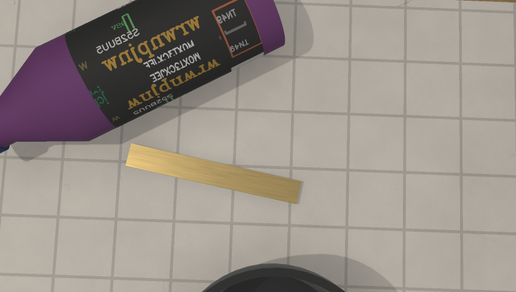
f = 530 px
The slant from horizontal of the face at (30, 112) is 32°.
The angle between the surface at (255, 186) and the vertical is 90°.
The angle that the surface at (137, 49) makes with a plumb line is 80°.
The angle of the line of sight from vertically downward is 6°.
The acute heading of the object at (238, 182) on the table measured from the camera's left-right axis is 13°.
